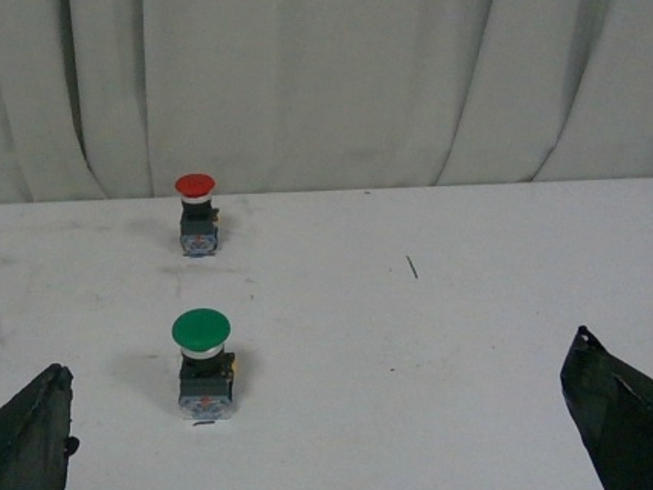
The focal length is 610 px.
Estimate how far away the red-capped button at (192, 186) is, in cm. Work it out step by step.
Real size ≈ 3.6 cm
Edges: (176, 186), (214, 186)
Apparent size = 214 - 176 = 38 px
Depth = focal length · real size / apparent size = 610 · 3.6 / 38 = 57.8 cm
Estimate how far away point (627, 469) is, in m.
0.087
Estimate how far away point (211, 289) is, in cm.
55.7
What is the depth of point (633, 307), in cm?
52.0
